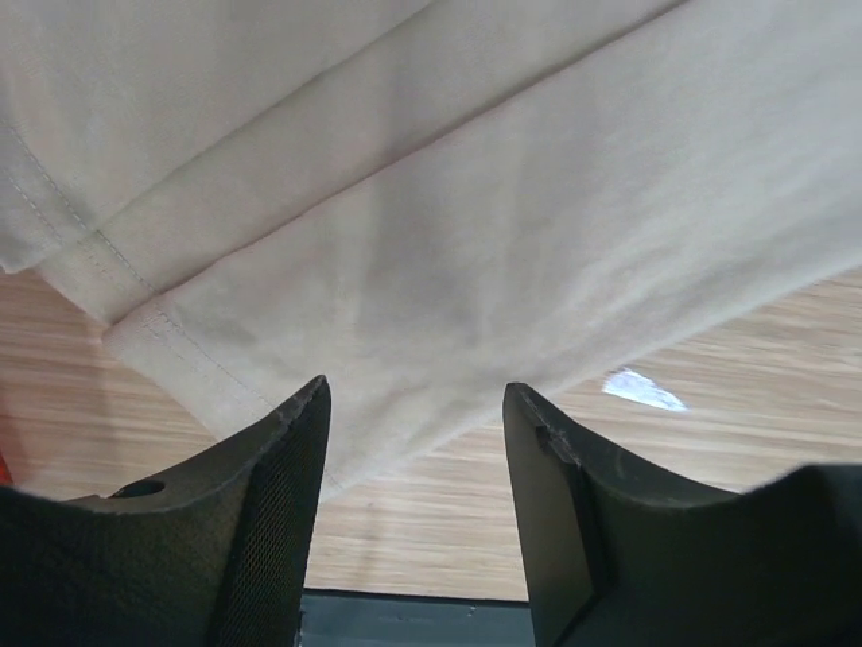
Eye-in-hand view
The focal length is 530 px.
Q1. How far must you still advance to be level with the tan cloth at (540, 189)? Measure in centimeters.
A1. Approximately 4.1 centimeters.

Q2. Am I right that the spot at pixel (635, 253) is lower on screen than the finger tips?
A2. No.

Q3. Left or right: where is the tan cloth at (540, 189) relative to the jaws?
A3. Right.

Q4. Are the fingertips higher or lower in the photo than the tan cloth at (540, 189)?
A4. Lower.

